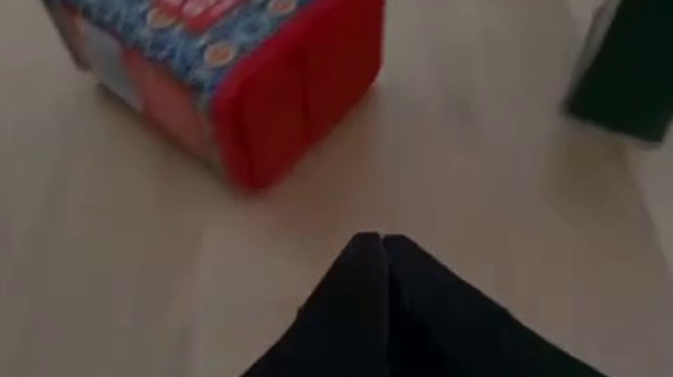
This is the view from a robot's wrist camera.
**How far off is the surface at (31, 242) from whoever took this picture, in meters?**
About 0.181 m

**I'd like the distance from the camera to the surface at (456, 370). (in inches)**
About 2.5 in

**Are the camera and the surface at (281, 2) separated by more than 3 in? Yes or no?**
Yes

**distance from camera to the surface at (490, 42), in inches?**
About 8.5 in

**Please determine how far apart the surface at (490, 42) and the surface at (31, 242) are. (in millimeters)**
About 163 mm

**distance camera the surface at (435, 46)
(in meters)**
About 0.216 m

